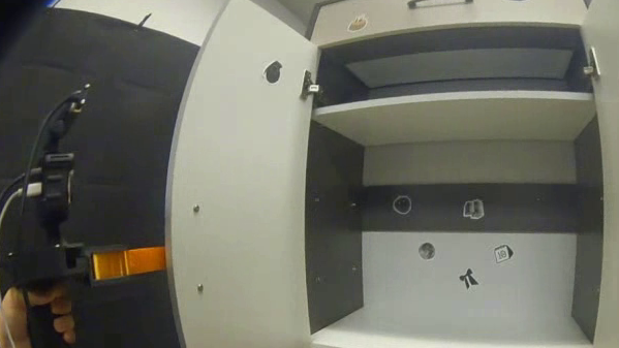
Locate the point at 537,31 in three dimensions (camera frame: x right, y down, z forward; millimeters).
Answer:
(335, -305, 425)

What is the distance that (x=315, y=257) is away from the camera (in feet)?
2.00

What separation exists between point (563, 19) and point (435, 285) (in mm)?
712

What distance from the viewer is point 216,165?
0.44 metres

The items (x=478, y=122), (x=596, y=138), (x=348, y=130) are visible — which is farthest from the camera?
(x=348, y=130)

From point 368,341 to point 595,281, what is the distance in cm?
42.2

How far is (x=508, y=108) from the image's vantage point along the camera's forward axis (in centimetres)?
48.1

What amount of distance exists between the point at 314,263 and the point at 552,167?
56.9 centimetres

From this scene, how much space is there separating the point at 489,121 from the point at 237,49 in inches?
18.33

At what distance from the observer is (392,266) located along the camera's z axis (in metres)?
0.78

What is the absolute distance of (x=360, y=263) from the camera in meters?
0.80

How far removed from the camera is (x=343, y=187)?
74.7 centimetres

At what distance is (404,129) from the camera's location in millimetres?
686

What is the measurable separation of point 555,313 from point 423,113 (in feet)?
1.92

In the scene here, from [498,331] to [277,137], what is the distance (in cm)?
57.4

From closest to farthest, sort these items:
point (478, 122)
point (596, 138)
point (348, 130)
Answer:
point (596, 138), point (478, 122), point (348, 130)

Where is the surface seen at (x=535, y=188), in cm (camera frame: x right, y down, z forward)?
(49.3, 1.7, 61.6)

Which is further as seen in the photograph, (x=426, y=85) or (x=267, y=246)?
(x=426, y=85)

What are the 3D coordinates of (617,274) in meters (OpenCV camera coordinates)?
(0.352, 0.118, 0.246)

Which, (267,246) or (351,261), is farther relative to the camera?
(351,261)

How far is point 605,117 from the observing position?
0.31 m

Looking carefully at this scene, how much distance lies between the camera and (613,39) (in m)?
0.25

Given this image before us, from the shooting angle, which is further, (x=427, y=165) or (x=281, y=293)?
(x=427, y=165)
